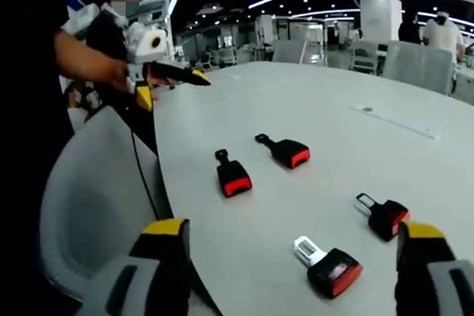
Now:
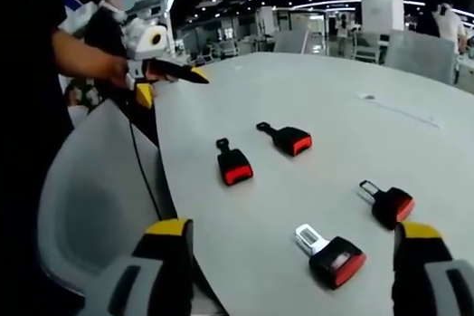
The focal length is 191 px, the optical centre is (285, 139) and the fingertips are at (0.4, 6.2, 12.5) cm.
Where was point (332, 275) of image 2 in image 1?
[329, 285]
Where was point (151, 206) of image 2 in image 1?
[151, 214]
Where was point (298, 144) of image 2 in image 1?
[297, 157]
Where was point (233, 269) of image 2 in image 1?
[232, 278]
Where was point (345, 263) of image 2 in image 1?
[342, 273]
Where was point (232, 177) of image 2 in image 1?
[231, 189]
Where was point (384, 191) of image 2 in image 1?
[381, 204]
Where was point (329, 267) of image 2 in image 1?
[326, 278]
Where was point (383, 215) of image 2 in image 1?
[380, 228]
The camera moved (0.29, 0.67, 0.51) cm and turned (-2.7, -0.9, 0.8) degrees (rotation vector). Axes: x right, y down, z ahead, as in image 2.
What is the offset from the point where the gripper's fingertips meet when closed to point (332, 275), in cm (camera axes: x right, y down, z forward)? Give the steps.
Match in image 1: (329, 285)
Lens distortion: too large to triangulate
Estimated depth ≈ 14.6 cm
Right of the camera ≈ 4.6 cm
Down from the camera ≈ 13.2 cm
Offset = (right, down, depth) - fingertips = (4.6, 13.2, 14.6) - (0.4, 6.2, 12.5) = (4.2, 7.0, 2.1) cm
Would closing now pinch that exact spot? no
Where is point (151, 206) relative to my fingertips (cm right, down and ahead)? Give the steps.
Match in image 1: (151, 214)
Lens distortion: too large to triangulate
Estimated depth ≈ 23.7 cm
Right of the camera ≈ -21.4 cm
Down from the camera ≈ 10.9 cm
Offset = (right, down, depth) - fingertips = (-21.4, 10.9, 23.7) - (0.4, 6.2, 12.5) = (-21.8, 4.7, 11.2) cm
Would closing now pinch that exact spot? no
